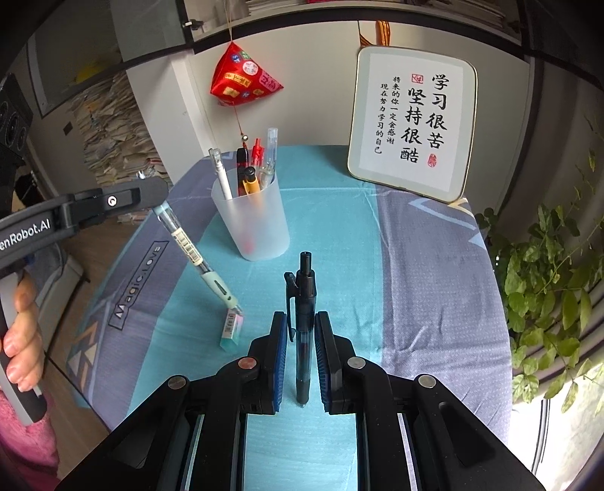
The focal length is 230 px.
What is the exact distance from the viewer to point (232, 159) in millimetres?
491

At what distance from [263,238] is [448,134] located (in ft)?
0.991

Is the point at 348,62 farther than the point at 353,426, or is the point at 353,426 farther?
the point at 348,62

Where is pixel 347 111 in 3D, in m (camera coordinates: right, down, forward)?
(0.136, -0.419, 0.564)

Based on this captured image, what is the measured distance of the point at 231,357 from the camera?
0.206 metres

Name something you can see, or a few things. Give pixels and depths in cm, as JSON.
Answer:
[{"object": "framed calligraphy board", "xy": [413, 121], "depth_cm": 27.4}, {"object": "worktop", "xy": [433, 301], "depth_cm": 21.1}]

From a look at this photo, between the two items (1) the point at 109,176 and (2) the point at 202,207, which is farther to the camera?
(1) the point at 109,176

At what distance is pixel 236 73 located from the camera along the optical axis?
43.0cm

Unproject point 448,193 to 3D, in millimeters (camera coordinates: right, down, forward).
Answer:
(224, -98, 290)

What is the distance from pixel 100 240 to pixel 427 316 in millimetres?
2091

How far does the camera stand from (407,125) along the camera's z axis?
11.12 inches

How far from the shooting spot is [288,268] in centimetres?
26.8

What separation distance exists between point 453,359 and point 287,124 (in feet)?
2.343

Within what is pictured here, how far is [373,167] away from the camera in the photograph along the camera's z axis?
1.114 feet

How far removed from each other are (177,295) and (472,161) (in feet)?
2.779

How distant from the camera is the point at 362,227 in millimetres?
292

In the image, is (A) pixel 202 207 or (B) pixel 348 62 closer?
(A) pixel 202 207

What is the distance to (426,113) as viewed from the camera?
25.8 cm
